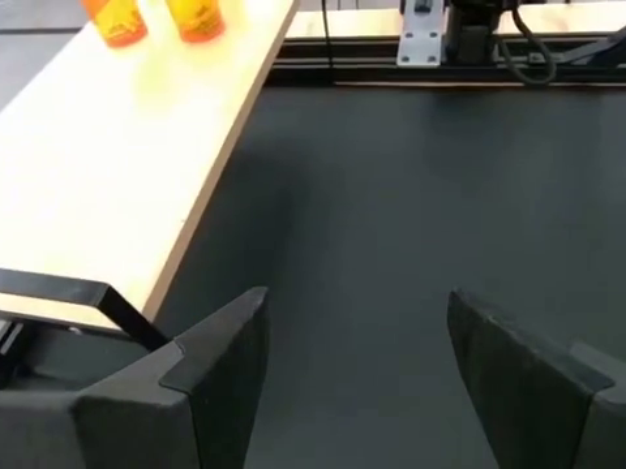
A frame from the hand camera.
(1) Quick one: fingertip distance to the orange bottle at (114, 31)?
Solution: 35.2 cm
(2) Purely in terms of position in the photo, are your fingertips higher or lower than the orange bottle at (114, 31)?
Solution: lower
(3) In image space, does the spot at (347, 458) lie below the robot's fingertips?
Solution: yes
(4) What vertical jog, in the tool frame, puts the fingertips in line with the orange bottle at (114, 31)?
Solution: up: 9.8 cm
